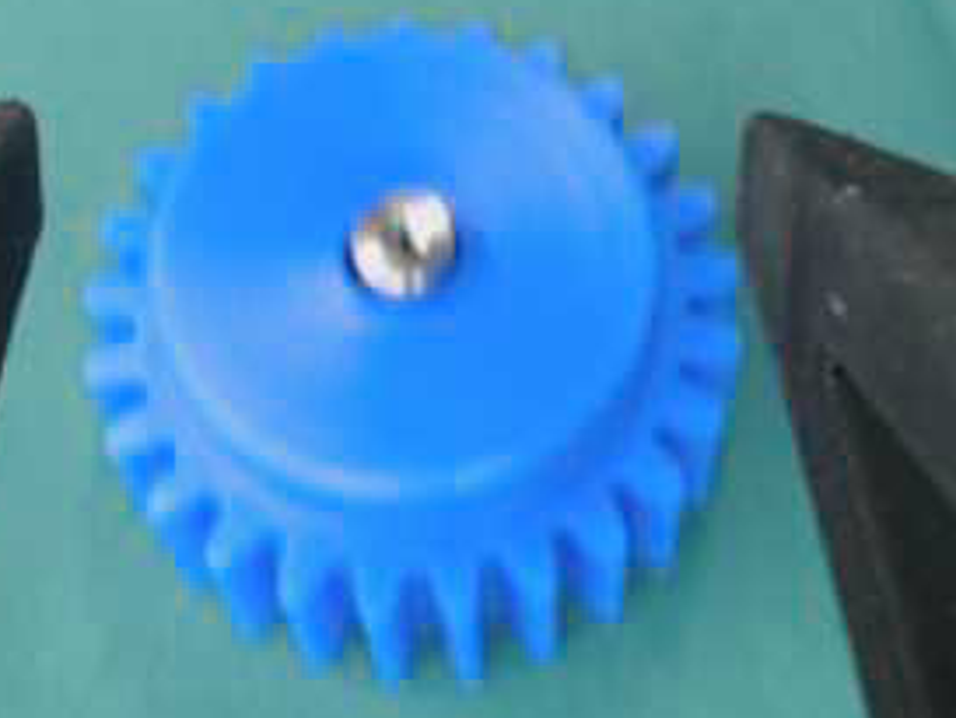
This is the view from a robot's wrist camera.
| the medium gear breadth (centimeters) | 8 |
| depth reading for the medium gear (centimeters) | 26 |
